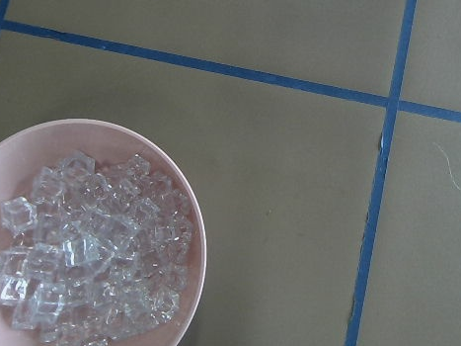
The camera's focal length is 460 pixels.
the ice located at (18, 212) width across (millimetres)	28
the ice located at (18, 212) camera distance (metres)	0.389
